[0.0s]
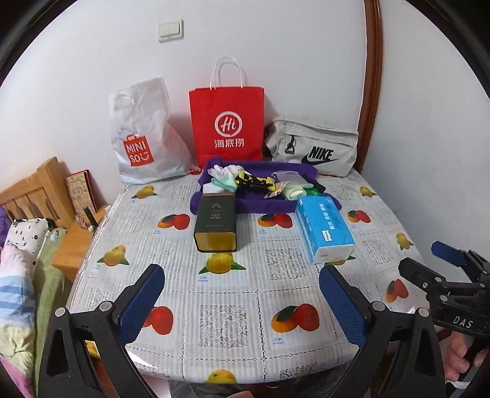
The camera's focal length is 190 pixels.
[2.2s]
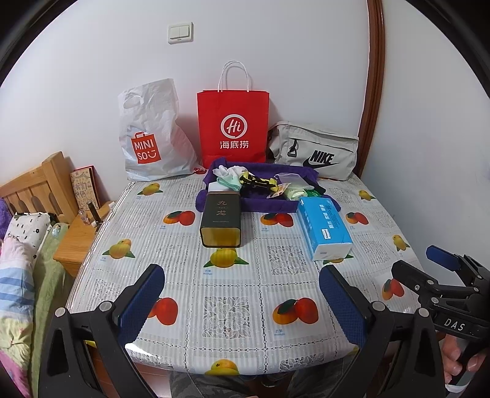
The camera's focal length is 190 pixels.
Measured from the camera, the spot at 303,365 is 0.220 m away.
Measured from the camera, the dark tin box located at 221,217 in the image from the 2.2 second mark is 0.377 m away.
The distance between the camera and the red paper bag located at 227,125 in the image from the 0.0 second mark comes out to 0.546 m.
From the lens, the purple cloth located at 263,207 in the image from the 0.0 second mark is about 0.459 m away.
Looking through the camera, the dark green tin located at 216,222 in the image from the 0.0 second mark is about 0.356 m away.
